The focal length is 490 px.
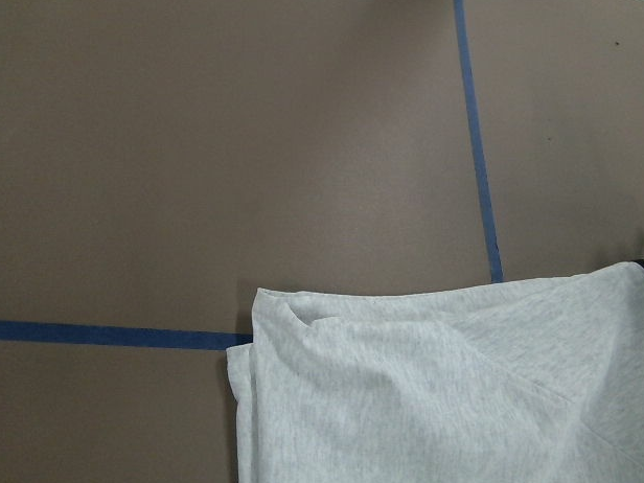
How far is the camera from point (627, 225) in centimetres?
40.3

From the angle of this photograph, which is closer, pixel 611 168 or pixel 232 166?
pixel 232 166

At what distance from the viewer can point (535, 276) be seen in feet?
1.169

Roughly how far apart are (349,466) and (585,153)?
0.330m

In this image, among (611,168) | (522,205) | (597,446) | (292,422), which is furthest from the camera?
(611,168)

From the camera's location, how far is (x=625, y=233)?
1.307ft

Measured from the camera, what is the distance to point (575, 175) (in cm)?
40.7

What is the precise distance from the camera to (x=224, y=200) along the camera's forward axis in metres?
0.309

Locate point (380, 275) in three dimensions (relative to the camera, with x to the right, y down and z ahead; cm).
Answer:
(3.8, 2.2, 32.0)

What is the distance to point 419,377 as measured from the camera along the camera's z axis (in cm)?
30.1

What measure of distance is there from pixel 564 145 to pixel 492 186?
3.66 inches

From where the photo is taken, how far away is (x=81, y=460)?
0.781 ft

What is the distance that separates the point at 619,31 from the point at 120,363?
55.7 centimetres

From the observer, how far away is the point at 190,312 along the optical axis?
0.913ft

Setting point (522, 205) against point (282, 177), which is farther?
point (522, 205)

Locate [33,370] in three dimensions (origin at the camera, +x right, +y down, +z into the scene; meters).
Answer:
(-0.146, 0.066, 0.247)

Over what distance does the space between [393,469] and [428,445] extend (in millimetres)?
26

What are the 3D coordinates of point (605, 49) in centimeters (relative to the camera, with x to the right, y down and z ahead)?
(28.3, -19.1, 48.3)

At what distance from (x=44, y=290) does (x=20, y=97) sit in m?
0.124

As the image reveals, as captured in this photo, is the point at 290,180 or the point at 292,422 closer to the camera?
the point at 292,422

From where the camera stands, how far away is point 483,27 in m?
0.441

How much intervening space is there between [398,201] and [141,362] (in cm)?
19.7

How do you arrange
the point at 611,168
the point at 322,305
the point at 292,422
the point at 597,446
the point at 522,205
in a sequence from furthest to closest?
the point at 611,168
the point at 522,205
the point at 597,446
the point at 322,305
the point at 292,422
